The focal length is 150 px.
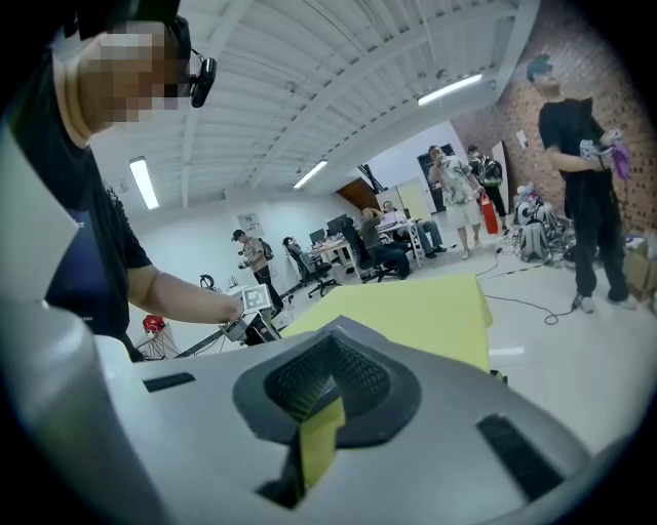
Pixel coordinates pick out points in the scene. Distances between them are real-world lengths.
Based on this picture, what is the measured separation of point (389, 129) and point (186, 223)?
15.905 ft

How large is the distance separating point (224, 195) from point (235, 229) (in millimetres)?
916

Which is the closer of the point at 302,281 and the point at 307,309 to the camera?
the point at 307,309

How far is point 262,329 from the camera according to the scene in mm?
345

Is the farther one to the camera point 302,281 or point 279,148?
point 302,281

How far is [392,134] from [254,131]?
2.945 m

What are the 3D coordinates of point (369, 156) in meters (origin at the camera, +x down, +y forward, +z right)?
(-2.659, 3.534, 1.014)

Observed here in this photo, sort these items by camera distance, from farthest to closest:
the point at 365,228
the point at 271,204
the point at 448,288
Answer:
the point at 271,204 > the point at 365,228 > the point at 448,288

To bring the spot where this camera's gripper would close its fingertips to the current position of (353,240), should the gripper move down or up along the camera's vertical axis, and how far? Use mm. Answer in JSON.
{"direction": "up", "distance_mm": 306}

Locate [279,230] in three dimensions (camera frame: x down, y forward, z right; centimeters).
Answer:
(-75.4, 391.7, -130.7)

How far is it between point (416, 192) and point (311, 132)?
4.206 meters

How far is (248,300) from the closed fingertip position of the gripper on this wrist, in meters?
0.321

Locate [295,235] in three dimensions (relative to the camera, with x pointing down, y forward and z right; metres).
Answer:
(-0.660, 4.230, -0.963)

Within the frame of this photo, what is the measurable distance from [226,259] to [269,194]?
2.084m

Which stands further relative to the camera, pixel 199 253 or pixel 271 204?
pixel 271 204

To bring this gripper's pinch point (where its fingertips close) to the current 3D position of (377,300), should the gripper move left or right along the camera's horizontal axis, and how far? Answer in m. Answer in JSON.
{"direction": "right", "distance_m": 0.173}

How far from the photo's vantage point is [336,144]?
3.184m

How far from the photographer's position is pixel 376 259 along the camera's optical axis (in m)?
2.024

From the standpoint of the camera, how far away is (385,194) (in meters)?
5.577

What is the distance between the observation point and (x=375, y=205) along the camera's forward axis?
222.26 inches

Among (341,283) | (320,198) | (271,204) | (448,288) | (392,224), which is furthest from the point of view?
(320,198)

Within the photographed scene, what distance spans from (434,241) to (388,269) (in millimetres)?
1030

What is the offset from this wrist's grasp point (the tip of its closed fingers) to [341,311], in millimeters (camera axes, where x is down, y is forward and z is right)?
(140, 449, 49)

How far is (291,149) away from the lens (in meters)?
2.787

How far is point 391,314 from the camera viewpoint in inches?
16.35

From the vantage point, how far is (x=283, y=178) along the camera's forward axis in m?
3.982

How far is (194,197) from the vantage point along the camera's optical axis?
2.645 meters
